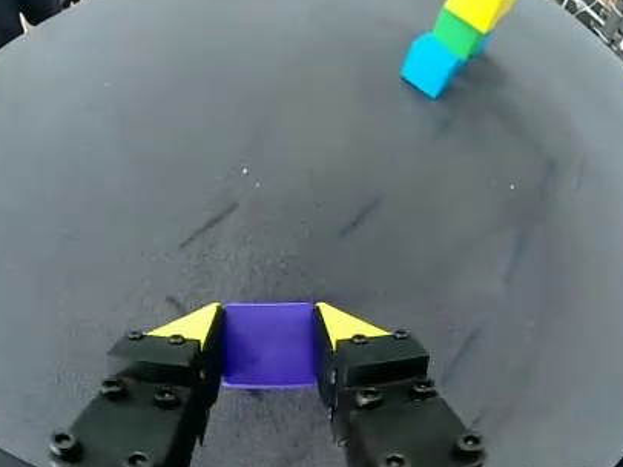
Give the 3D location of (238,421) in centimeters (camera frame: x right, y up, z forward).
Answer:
(-2.7, -7.8, 11.4)

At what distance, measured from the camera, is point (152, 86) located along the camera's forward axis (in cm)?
17.8

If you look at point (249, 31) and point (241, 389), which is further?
point (249, 31)

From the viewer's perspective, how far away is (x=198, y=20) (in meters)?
0.212

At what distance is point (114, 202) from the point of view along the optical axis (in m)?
0.144

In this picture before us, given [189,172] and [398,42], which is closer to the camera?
[189,172]

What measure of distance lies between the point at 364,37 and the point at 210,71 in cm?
12.3

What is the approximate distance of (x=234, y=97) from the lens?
178 millimetres

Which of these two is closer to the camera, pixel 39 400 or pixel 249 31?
pixel 39 400

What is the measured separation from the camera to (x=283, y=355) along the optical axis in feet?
0.341

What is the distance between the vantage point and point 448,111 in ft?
0.631

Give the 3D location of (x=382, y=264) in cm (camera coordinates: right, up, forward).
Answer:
(3.3, -1.5, 14.7)

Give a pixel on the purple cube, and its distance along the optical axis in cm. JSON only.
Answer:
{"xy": [267, 343], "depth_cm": 10.4}

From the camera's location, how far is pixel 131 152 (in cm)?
15.6

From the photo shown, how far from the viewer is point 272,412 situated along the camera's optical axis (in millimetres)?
117

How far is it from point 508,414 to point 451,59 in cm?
20.8

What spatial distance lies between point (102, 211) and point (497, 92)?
0.285 metres

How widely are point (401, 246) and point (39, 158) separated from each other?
0.721 feet
